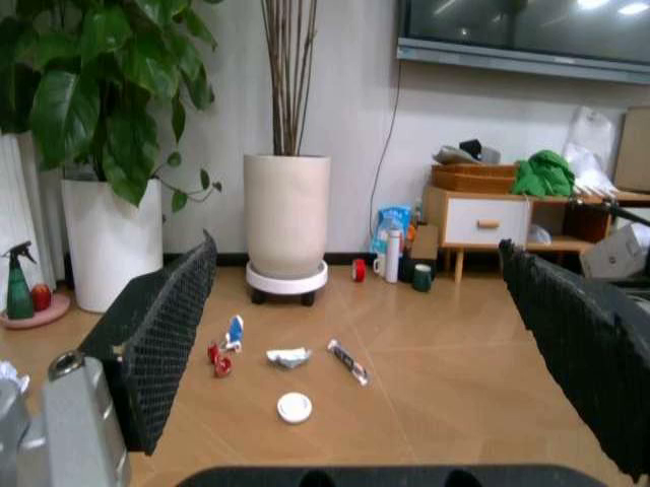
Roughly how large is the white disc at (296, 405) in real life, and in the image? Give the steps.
Real size ~ 8.7 cm
Edge pixels: (280, 414), (309, 400)
Apparent size = sqrt((309 - 280)**2 + (414 - 400)**2) = 32 px
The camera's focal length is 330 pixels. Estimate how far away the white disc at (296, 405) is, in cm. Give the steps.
Distance = focal length * real size / apparent size = 330 * 8.7 / 32 = 89.7 cm
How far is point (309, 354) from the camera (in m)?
1.10
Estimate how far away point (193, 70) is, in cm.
131.5
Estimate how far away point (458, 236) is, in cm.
175.4
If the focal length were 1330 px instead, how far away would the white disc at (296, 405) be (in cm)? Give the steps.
Distance = focal length * real size / apparent size = 1330 * 8.7 / 32 = 361.6 cm
